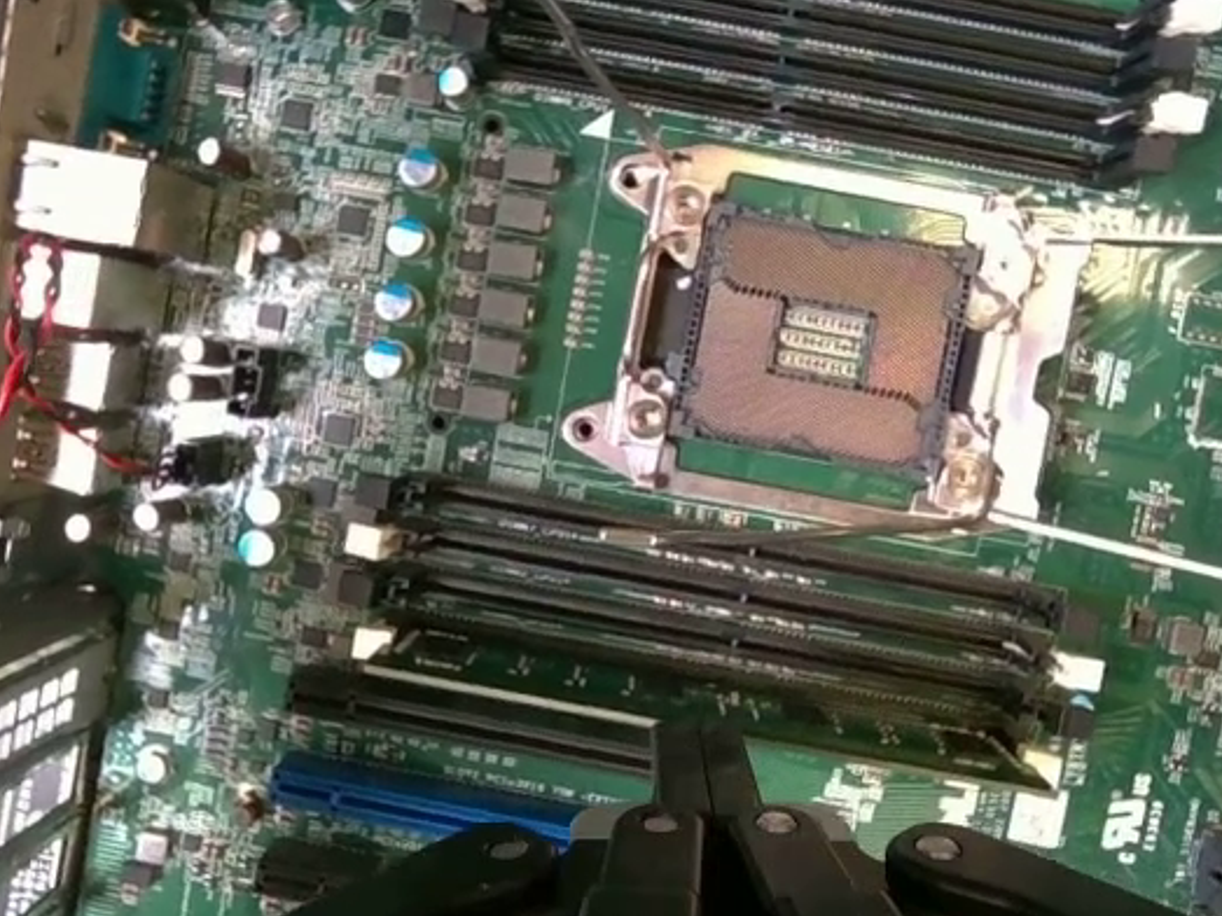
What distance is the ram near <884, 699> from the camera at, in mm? ~203 mm
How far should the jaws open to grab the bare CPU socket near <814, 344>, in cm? ~6 cm
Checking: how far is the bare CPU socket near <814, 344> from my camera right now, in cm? ~20 cm
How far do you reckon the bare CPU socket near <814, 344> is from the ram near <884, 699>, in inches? ~3 in
